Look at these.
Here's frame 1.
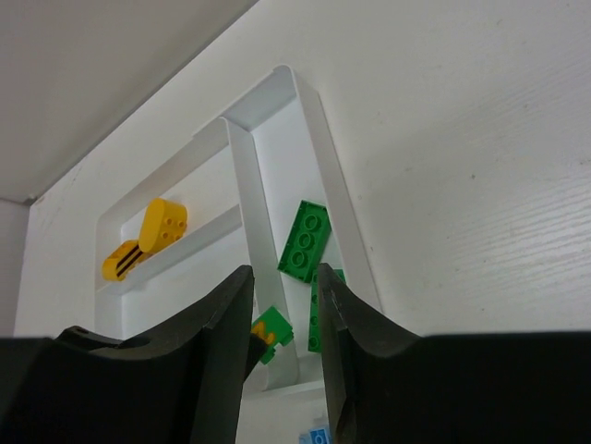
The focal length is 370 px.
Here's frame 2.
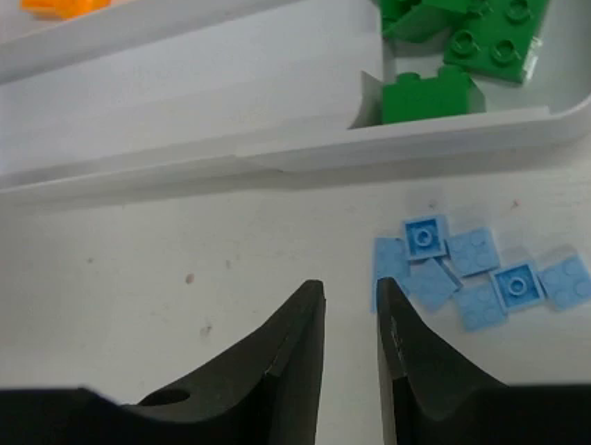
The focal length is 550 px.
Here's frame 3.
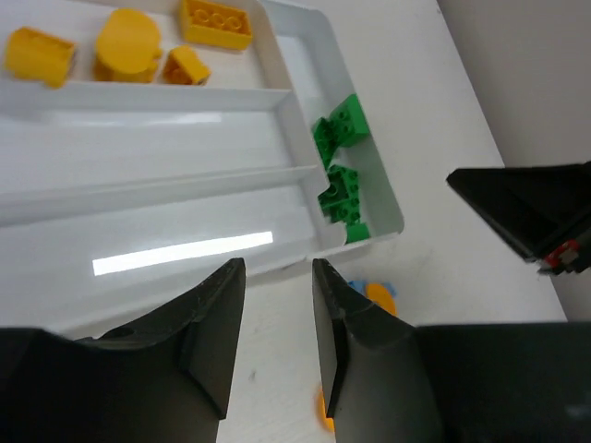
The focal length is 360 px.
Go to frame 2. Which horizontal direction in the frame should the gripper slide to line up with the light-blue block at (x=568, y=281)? right
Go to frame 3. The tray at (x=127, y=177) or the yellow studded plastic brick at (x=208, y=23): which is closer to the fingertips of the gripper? the tray
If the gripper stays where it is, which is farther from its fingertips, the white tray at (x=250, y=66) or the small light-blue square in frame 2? the white tray
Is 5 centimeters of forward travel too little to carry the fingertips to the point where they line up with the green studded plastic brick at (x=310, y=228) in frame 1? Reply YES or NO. YES
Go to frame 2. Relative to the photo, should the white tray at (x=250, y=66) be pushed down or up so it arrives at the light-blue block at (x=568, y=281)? down
